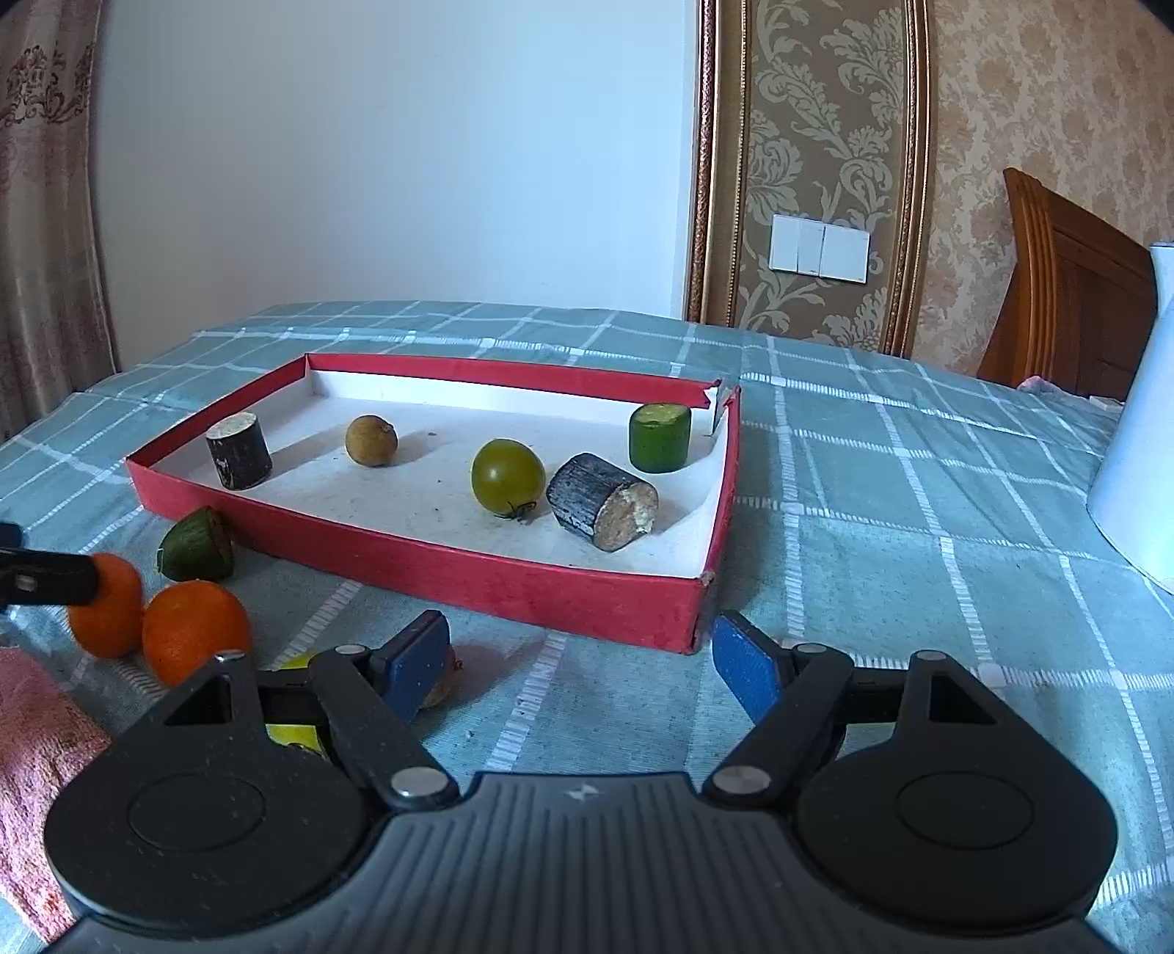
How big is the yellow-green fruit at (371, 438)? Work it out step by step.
Actual size ≈ 2.8 cm
Edge pixels: (359, 464), (382, 418)
Size in the image = √((382 - 359)² + (464 - 418)²) = 51 px
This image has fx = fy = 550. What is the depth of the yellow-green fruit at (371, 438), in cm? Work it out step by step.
Depth = focal length × actual size / size in the image = 550 × 2.8 / 51 = 30.2 cm
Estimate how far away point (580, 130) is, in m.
0.749
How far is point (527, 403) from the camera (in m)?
0.356
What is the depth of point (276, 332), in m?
0.574
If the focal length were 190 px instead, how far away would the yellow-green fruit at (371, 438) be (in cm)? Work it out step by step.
Depth = focal length × actual size / size in the image = 190 × 2.8 / 51 = 10.4 cm
